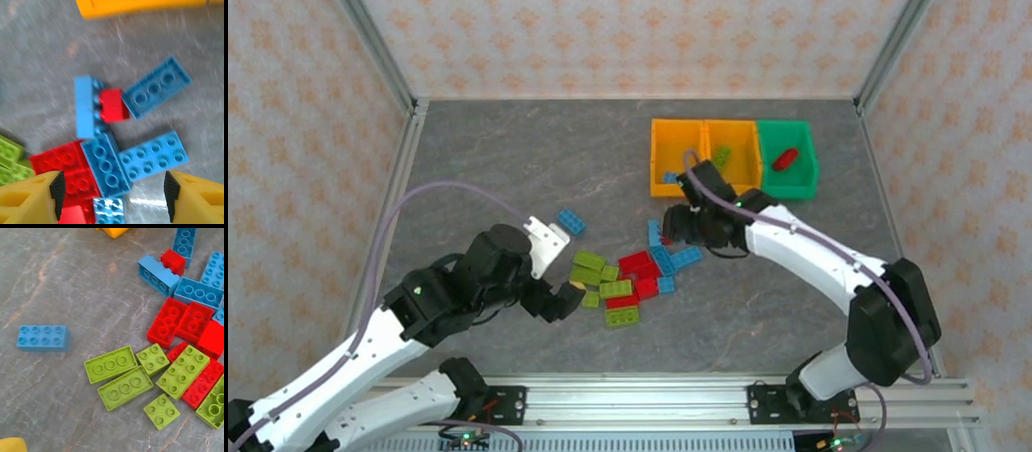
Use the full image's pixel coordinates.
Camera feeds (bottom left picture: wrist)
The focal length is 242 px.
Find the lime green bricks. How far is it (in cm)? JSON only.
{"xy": [182, 370], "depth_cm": 28.4}
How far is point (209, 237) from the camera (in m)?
0.390
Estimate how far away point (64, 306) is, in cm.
35.8
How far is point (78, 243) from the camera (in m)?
0.397
